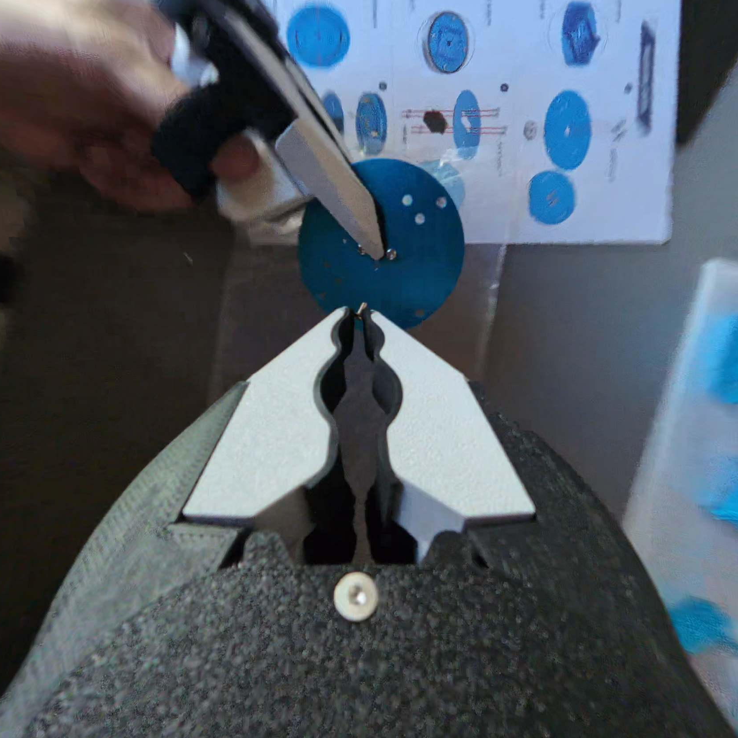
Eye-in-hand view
**Question:** Depth to the spot at x=667, y=286, please.
**Answer:** 25.0 centimeters

**Question:** What is the Euclidean distance between the spot at x=667, y=286 and the spot at x=307, y=114?
**Answer:** 26.3 centimeters

**Question:** Could you estimate how far the spot at x=307, y=114 is from the camera?
**Answer:** 13.4 centimeters

**Question:** Estimate the distance between the camera and the spot at x=360, y=518.
**Answer:** 24.7 centimeters

**Question:** Give me the depth of the spot at x=550, y=10.
**Answer:** 22.0 centimeters

**Question:** What's the camera's distance to the spot at x=9, y=160?
**Answer:** 19.4 centimeters

